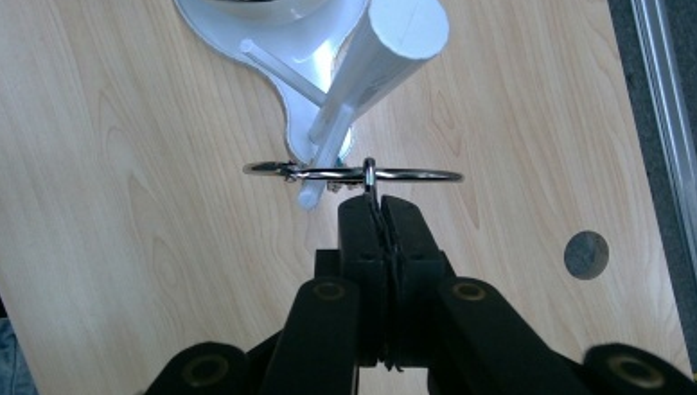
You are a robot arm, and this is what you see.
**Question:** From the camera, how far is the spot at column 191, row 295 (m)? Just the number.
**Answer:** 0.331

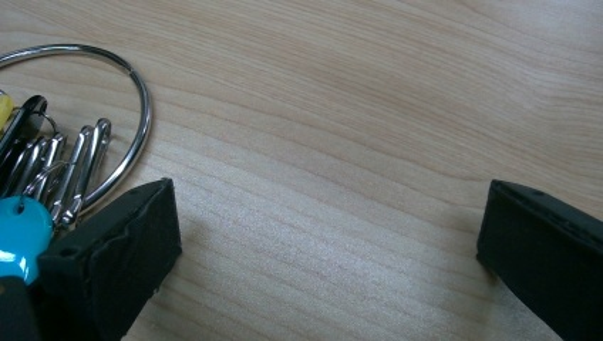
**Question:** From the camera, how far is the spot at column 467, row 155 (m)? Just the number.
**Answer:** 0.112

